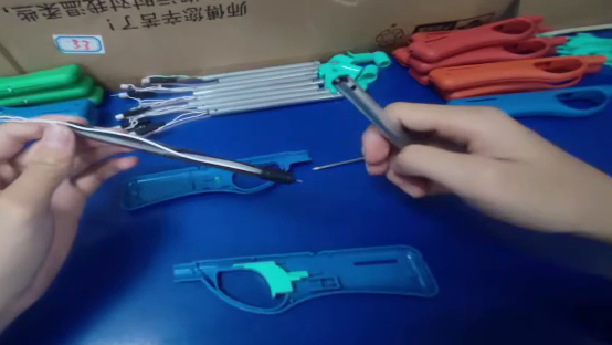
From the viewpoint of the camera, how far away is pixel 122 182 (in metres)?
0.262

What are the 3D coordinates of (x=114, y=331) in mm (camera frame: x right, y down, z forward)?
(-115, 124, 214)

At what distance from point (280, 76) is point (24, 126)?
260 millimetres

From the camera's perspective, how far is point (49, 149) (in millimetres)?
153

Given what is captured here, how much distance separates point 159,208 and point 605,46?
497 mm

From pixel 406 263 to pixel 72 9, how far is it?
357 mm

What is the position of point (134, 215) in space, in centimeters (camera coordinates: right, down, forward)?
(-12.7, 4.3, 25.2)

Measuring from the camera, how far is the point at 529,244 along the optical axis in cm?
28.0

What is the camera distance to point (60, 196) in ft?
0.610

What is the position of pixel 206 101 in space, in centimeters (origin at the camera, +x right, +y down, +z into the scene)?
(-9.8, -9.1, 33.0)

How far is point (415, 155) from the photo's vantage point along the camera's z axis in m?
0.188

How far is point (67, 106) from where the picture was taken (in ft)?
0.914

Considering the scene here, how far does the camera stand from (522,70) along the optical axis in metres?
0.347

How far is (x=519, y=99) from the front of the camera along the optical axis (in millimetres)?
351

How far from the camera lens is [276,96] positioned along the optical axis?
0.340m

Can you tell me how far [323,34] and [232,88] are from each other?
11.9cm
